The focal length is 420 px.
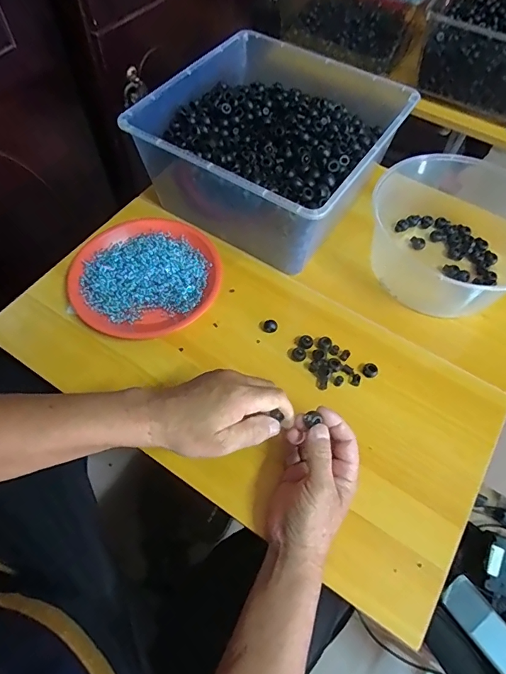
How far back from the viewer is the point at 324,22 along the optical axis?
0.95 metres

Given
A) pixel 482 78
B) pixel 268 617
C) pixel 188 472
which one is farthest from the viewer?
pixel 482 78

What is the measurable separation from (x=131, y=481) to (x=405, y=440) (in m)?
0.66

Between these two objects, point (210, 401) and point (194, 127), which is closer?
point (210, 401)

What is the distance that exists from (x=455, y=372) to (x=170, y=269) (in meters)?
0.38

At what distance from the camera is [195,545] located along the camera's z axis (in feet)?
2.82

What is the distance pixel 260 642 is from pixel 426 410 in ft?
0.98

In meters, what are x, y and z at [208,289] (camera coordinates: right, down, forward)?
(-0.058, -0.062, 0.552)

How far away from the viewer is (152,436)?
368 mm

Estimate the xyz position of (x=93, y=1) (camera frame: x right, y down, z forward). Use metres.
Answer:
(-0.214, -0.450, 0.565)

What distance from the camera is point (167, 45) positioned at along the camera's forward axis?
690 millimetres

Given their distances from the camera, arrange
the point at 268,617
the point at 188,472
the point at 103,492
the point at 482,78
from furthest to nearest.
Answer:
the point at 103,492 > the point at 482,78 > the point at 188,472 > the point at 268,617

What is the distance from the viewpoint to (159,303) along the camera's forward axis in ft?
1.81

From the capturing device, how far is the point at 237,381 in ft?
1.26

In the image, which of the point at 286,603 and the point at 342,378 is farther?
the point at 342,378

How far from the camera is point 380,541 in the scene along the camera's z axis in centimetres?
43.5

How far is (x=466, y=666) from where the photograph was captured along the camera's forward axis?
22.73 inches

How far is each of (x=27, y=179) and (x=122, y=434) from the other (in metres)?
0.43

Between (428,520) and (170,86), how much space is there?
0.63 m

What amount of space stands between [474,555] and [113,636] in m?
0.54

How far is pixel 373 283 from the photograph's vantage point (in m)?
0.60

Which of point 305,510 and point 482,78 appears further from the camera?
point 482,78

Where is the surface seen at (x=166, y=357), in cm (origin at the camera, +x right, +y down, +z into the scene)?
(-10.9, 2.6, 53.0)
